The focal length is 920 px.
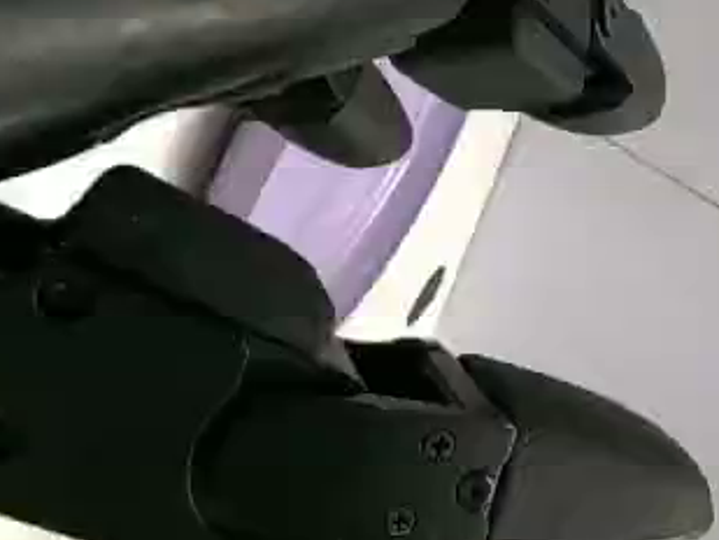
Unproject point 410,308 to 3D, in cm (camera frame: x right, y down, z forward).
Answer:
(4.1, 3.0, 72.4)

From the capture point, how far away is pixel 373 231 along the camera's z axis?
1.390ft

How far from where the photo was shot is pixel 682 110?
0.61 meters

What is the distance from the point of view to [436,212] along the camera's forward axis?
2.063 feet

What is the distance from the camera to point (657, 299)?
2.350 feet

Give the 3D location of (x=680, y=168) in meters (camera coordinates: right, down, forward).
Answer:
(0.231, -0.073, 0.638)

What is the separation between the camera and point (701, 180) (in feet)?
2.08

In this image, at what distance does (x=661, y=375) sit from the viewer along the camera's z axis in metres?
0.76

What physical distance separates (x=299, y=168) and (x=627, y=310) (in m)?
0.47

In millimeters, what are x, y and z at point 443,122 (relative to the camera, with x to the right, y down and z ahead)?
(39, -69, 423)

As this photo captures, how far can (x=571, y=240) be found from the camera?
28.67 inches

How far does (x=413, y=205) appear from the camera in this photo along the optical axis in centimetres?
43.2

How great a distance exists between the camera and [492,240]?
30.46 inches
